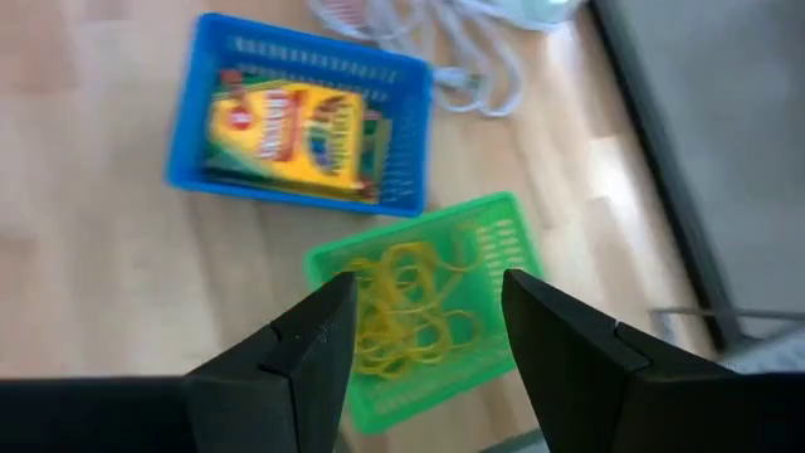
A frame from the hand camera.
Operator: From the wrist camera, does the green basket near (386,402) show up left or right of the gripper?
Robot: Left, I think.
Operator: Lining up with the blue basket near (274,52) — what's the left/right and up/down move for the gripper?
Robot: 9.5 cm to the left and 6.7 cm up, then it's aligned.
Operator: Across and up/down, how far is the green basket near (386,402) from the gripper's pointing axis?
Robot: Aligning the claw with the green basket near (386,402) in the gripper's own frame takes 2.0 cm to the left and 14.2 cm down.
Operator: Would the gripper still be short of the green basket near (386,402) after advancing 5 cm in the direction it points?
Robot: Yep
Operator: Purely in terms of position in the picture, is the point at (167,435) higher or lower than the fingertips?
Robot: In the picture, the point at (167,435) appears lower than the fingertips.
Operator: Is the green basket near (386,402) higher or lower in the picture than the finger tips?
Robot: In the picture, the green basket near (386,402) appears lower than the finger tips.
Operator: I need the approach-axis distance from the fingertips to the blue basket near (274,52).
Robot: The blue basket near (274,52) is 19.9 cm ahead.
